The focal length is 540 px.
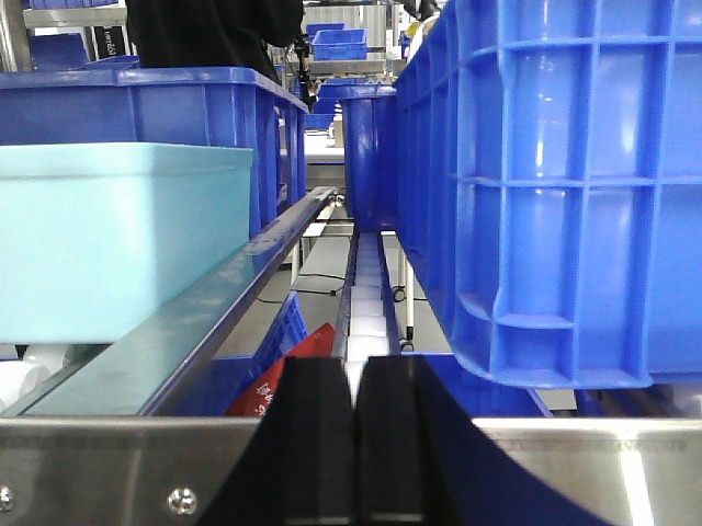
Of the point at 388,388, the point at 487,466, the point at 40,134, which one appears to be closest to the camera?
the point at 487,466

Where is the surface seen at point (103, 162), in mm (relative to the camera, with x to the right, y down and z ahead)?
(-117, -39, 258)

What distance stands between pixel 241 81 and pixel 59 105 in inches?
6.43

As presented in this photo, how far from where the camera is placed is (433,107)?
0.328 metres

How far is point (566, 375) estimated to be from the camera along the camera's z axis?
0.769 ft

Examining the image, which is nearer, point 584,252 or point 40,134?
point 584,252

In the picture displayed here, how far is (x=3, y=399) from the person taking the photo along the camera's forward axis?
249 mm

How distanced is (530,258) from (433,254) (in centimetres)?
12.8

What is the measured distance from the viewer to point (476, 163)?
0.807 ft

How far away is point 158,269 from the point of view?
0.941ft

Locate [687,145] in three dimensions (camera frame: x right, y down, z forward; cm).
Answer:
(12.8, -3.8, 20.9)

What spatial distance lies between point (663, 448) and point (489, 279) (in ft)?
0.295

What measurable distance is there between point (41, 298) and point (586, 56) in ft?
0.884

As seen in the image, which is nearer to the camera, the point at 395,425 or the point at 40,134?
the point at 395,425

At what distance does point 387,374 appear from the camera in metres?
0.101

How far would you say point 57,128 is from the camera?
1.617ft

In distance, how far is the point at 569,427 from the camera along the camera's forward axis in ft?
0.591

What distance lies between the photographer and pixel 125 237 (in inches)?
10.58

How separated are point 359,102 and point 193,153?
32.0 centimetres

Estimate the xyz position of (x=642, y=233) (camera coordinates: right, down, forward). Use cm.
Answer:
(11.6, -0.4, 21.8)

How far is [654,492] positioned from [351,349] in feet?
0.611

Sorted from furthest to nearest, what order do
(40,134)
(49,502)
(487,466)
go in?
(40,134), (49,502), (487,466)

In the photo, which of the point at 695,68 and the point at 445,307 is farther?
the point at 445,307
